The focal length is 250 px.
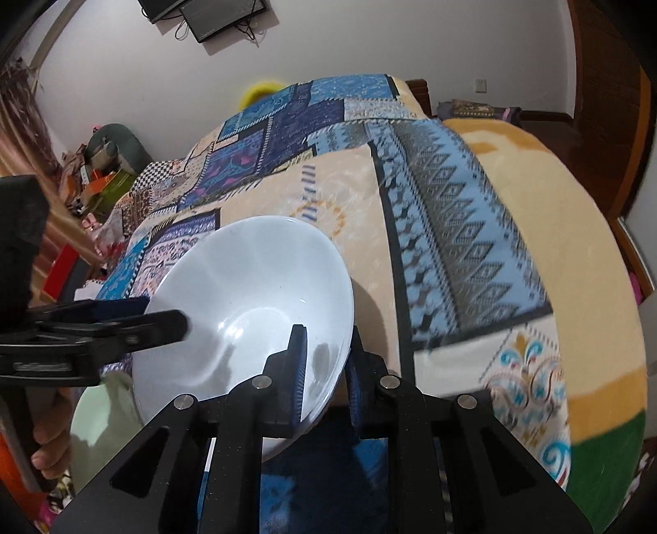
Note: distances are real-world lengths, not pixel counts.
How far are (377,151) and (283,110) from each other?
429 mm

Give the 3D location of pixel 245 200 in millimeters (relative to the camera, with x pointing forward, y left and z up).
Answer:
(249, 78, 76)

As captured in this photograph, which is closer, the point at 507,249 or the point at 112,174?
the point at 507,249

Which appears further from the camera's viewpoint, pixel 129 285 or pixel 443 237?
pixel 129 285

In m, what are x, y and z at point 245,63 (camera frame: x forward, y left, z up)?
(0.954, 0.401, 1.109)

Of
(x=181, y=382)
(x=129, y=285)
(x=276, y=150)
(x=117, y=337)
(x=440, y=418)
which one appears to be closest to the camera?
(x=440, y=418)

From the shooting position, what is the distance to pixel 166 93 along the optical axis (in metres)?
1.010

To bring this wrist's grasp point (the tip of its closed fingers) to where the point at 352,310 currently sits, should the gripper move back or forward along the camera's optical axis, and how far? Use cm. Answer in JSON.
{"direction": "back", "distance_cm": 2.7}

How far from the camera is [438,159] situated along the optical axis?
0.172 meters

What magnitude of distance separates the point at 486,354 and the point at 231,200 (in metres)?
0.266

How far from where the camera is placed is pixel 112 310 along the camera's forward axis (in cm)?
14.9

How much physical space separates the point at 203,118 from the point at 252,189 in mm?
1412

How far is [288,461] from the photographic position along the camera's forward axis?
10.9 centimetres

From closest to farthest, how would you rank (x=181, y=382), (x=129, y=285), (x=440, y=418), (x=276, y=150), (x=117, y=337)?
(x=440, y=418), (x=117, y=337), (x=181, y=382), (x=129, y=285), (x=276, y=150)

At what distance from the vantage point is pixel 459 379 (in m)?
0.105

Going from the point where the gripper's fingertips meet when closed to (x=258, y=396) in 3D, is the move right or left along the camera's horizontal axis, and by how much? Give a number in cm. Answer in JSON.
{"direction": "left", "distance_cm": 2.0}

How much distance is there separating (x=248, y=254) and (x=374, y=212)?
0.339 ft

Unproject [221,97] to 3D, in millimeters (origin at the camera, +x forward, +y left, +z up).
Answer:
(1106, 563, 998)

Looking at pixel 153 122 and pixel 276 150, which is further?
pixel 153 122

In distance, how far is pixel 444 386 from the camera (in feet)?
0.351

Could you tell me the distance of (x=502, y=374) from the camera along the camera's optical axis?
9.4 cm

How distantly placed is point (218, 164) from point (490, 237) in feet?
2.064

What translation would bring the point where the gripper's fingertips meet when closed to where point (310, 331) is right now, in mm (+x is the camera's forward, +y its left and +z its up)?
(14, 7, 3)

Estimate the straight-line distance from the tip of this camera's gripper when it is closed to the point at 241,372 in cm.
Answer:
6.2

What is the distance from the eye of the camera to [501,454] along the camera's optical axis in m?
0.042

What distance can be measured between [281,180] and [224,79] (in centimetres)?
133.2

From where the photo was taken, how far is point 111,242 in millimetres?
792
